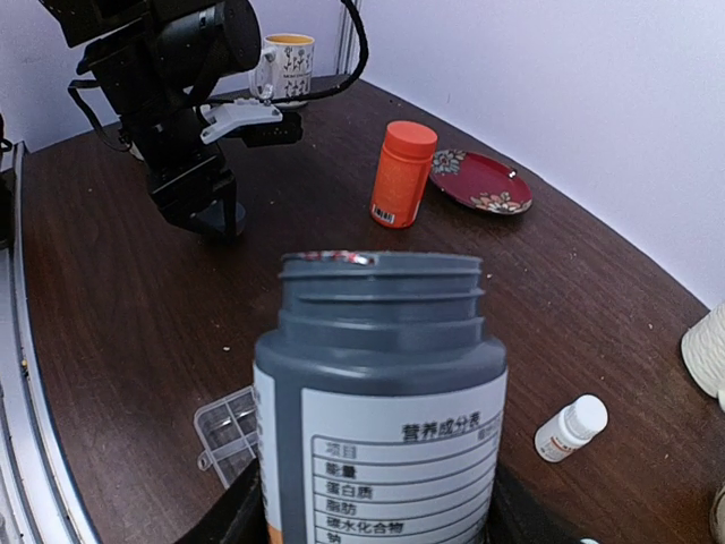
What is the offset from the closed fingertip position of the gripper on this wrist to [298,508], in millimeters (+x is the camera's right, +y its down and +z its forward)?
(-13, -15, -37)

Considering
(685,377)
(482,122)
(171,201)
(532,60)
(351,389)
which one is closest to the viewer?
(351,389)

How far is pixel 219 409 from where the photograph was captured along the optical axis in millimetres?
247

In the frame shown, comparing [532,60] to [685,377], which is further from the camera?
[532,60]

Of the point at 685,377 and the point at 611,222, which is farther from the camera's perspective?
the point at 611,222

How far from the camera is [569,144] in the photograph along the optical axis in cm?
55.4

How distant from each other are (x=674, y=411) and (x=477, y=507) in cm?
39.4

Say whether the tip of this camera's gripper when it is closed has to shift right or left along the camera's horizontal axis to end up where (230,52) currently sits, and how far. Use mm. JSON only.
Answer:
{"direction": "left", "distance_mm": 87}

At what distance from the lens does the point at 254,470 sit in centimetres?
7.5

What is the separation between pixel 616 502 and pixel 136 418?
0.377 meters

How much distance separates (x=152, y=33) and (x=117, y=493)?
11.79 inches

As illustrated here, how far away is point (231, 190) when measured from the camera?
308 millimetres

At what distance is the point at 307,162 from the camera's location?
496 mm

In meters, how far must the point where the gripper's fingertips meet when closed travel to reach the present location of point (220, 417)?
0.191

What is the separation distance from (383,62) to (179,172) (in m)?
0.664

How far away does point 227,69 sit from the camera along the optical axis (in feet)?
0.700

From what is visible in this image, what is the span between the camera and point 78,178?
40.6 cm

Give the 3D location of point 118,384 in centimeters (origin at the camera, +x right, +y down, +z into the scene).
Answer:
(-19.0, 8.8, 24.1)

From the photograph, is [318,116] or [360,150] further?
[318,116]

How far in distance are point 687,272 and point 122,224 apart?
0.786m

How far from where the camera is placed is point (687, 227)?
44.8 centimetres

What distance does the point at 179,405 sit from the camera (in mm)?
243

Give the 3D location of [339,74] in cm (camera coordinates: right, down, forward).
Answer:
(-6.6, -44.9, 80.7)

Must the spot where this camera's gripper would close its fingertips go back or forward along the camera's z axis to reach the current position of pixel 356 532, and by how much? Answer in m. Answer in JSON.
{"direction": "back", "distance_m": 0.040}

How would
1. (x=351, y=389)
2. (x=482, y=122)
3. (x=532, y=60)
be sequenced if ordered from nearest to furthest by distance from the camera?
1. (x=351, y=389)
2. (x=532, y=60)
3. (x=482, y=122)

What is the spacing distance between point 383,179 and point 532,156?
0.370 m

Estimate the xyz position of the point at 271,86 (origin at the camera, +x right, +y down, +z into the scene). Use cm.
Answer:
(-16.1, -30.3, 57.7)
